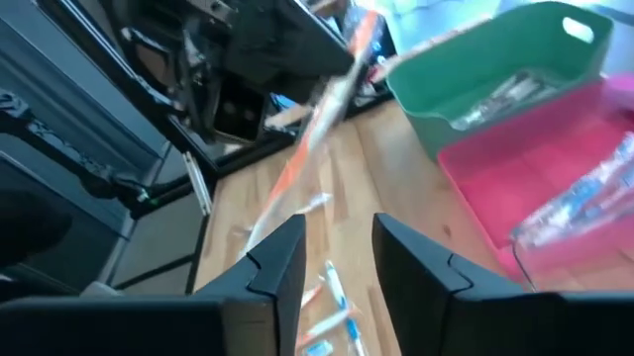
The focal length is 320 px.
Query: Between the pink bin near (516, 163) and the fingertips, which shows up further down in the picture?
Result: the fingertips
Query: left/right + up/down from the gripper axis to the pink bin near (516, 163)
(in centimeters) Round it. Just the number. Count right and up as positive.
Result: (27, -9)
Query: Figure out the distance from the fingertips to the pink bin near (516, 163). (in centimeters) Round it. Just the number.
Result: 44
